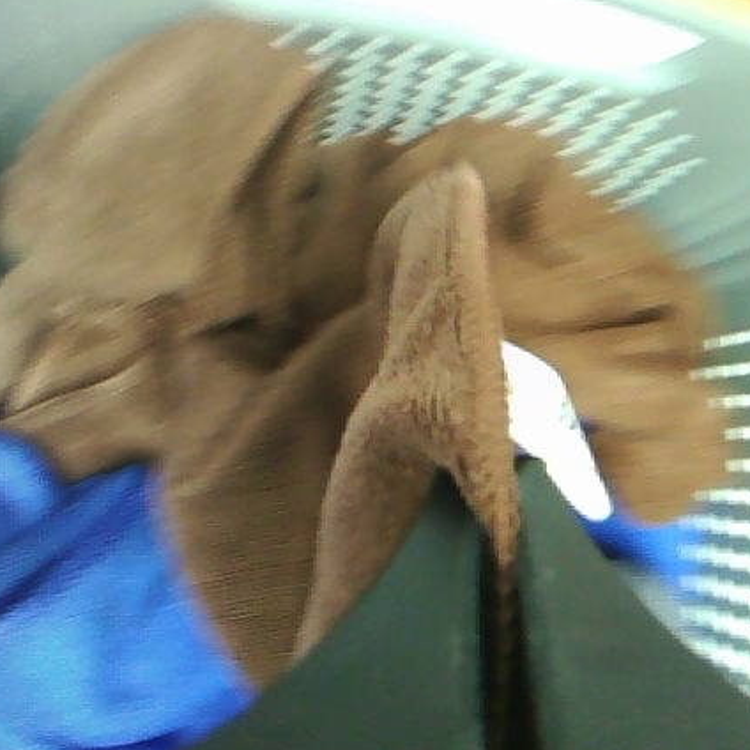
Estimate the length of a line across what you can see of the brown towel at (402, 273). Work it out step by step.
Actual size ≈ 14.8 cm
Opposite edges: (171, 524), (531, 134)
Size in pixels = √((531 - 171)² + (524 - 134)²) = 531 px
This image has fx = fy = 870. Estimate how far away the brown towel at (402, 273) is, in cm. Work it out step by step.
Depth = focal length × actual size / size in pixels = 870 × 14.8 / 531 = 24.2 cm
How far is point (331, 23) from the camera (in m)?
0.21
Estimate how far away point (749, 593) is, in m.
0.28
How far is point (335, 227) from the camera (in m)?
0.25
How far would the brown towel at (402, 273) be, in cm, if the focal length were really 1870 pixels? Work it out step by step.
Depth = focal length × actual size / size in pixels = 1870 × 14.8 / 531 = 52.1 cm
